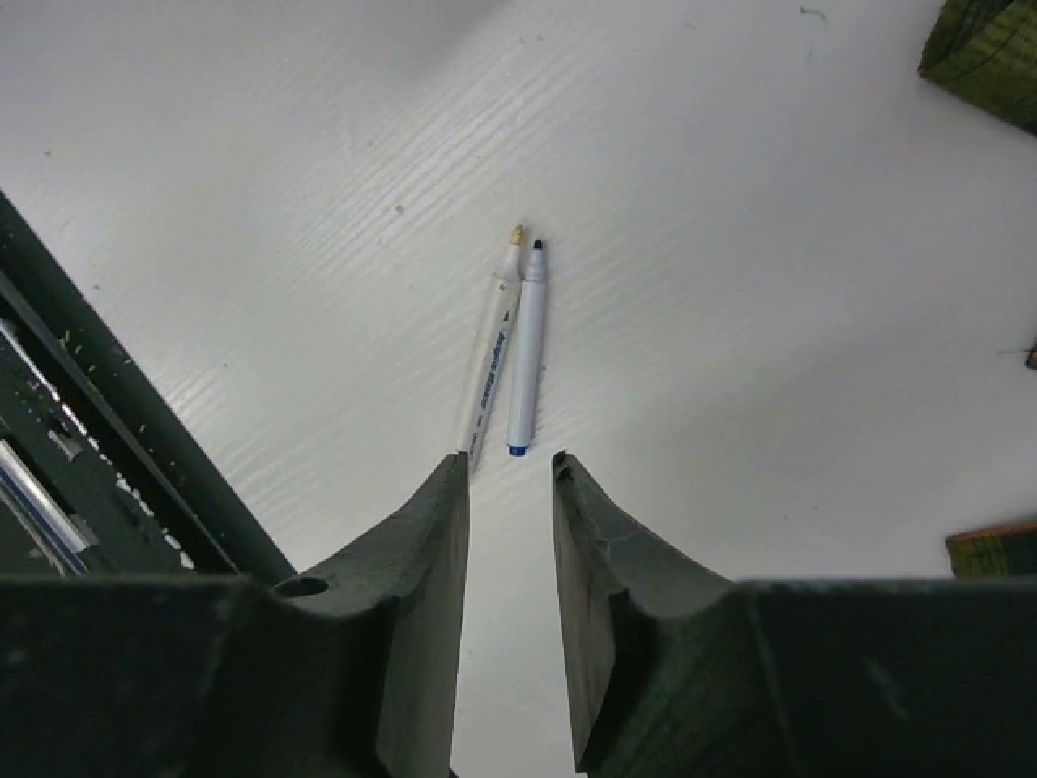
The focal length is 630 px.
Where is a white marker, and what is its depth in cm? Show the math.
Location: (535, 287)
Endpoints: (518, 456), (539, 240)
Apparent size = sqrt((539 - 518)^2 + (456 - 240)^2) = 217 px
Actual size: about 8.6 cm
Depth = focal length * actual size / apparent size = 630 * 8.6 / 217 = 25.0 cm
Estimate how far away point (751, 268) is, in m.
0.229
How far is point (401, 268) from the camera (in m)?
0.256
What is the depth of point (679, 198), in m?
0.228
